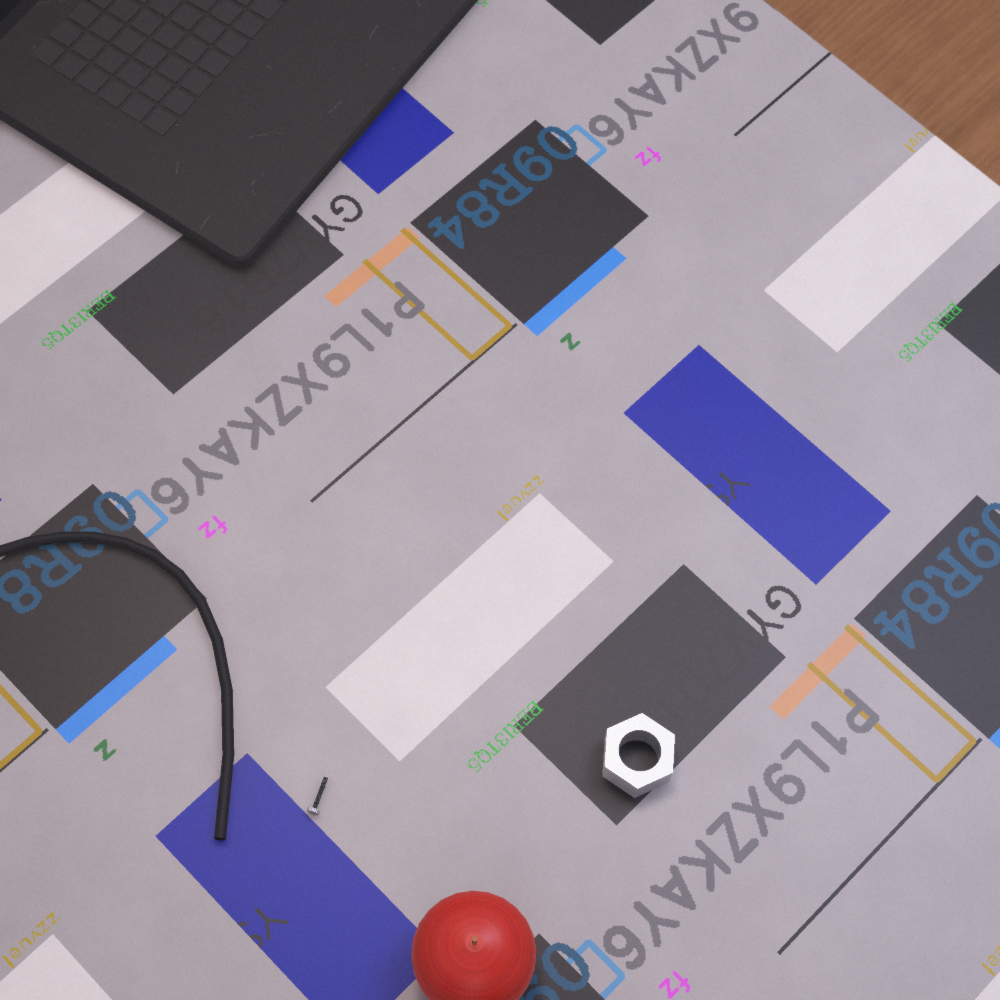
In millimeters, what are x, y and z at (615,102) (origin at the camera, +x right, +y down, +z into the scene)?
(77, -266, 1315)

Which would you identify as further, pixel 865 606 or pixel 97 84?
pixel 97 84

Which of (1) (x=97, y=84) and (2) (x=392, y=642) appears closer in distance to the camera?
(2) (x=392, y=642)

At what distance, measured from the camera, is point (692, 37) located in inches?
52.66

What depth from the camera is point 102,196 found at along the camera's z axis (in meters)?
1.275

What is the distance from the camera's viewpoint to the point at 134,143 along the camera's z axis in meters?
1.278

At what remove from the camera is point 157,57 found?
130.5 cm

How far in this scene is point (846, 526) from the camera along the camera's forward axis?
1193mm

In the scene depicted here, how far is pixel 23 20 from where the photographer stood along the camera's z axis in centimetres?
131.6

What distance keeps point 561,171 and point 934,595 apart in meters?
0.369

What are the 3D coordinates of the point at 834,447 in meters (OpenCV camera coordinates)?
(0.207, -0.032, 1.215)

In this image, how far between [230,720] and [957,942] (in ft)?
1.405

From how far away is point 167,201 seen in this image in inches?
49.65

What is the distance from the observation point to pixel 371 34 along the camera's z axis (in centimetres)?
131.8

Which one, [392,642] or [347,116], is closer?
[392,642]

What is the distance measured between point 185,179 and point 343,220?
0.345 feet

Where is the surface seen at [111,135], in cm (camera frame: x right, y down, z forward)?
(-25.3, -23.8, 128.0)

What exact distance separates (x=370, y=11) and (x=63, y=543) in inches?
16.67

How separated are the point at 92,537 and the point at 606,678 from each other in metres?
0.317

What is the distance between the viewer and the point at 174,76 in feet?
4.262

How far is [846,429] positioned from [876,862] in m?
0.272
